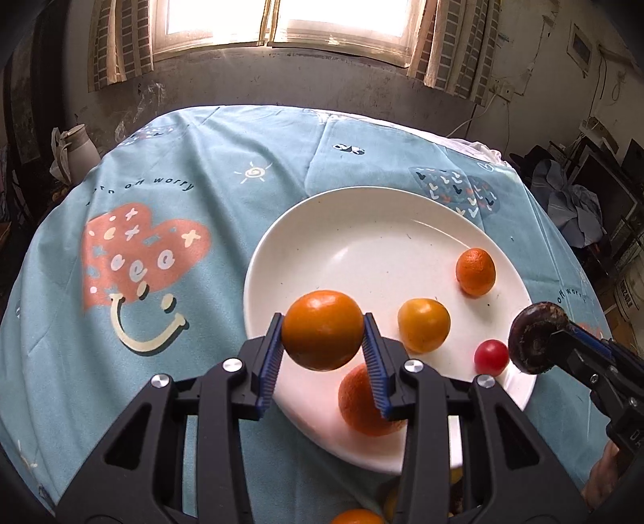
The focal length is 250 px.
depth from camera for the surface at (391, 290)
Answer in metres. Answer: Approximately 0.201 metres.
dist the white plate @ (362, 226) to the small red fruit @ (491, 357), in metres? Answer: Around 0.169 metres.
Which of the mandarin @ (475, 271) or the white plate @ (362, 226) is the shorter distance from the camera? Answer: The mandarin is in front.
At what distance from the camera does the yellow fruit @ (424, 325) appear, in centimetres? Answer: Depth: 14.8 centimetres.
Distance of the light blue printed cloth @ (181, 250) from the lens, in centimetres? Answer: Somewhere near 19.1 centimetres.
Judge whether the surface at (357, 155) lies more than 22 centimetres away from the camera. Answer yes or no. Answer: yes
